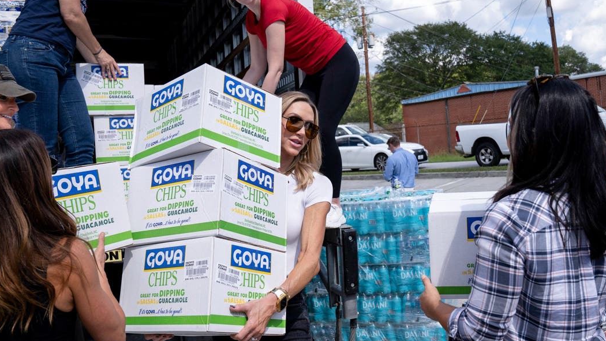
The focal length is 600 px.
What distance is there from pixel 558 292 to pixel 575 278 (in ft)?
0.21

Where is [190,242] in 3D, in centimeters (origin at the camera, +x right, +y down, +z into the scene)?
(-41, 26, 219)

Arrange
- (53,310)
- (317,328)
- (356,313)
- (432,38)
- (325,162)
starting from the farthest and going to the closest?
(432,38) → (317,328) → (325,162) → (356,313) → (53,310)

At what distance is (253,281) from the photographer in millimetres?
2254

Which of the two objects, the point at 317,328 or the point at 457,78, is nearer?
the point at 317,328

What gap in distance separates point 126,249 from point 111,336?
46cm

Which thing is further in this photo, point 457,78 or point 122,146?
point 457,78

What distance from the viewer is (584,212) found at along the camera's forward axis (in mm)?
1640

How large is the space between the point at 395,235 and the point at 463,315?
2496 mm

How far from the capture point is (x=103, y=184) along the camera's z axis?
7.78 ft

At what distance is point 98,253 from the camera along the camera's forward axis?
7.17 feet

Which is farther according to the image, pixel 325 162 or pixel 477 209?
pixel 325 162

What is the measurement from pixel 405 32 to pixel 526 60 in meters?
12.7

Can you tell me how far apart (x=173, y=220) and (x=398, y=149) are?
1095cm

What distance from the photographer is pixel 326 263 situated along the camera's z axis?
3.19m

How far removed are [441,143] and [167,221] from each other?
3500 centimetres

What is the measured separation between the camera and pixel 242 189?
2256 mm

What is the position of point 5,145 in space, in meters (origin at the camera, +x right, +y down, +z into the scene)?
(-0.91, -0.07, 1.90)

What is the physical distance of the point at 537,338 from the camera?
163 cm

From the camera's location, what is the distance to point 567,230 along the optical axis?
1.63 metres

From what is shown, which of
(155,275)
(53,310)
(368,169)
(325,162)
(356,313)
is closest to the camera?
(53,310)

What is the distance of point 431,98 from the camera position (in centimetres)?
3852

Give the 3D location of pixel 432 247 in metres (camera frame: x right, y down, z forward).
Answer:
(0.50, 0.30, 2.30)
